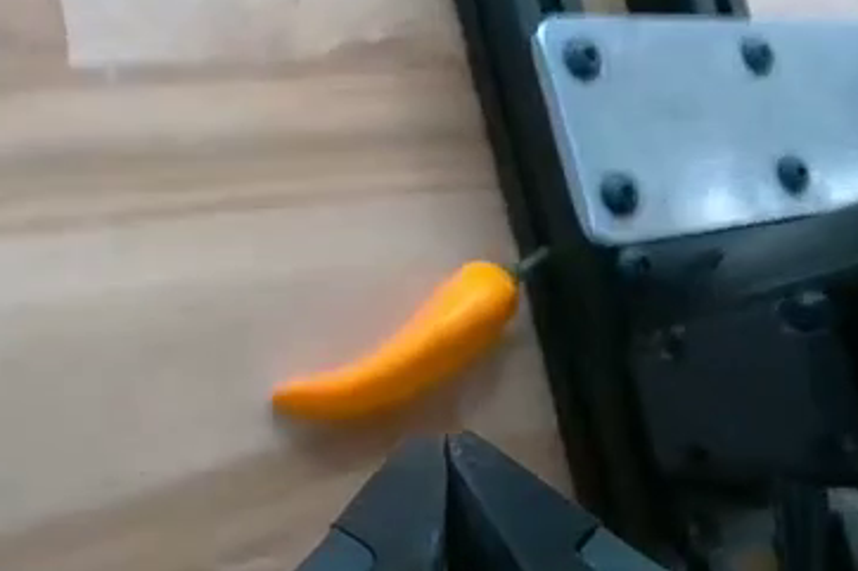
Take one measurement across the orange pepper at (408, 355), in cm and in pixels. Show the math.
Physical span ≈ 5.6 cm
Opposite edges: (304, 423), (521, 282)
Apparent span = √((521 − 304)² + (423 − 282)²) = 259 px
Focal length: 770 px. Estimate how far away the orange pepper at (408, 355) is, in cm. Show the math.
Distance = focal length × physical span ÷ apparent span = 770 × 5.6 ÷ 259 = 16.6 cm
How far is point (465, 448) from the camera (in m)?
0.10
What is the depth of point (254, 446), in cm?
15.4
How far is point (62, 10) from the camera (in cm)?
15.4
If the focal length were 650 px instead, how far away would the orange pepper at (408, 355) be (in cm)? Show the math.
Distance = focal length × physical span ÷ apparent span = 650 × 5.6 ÷ 259 = 14.1 cm
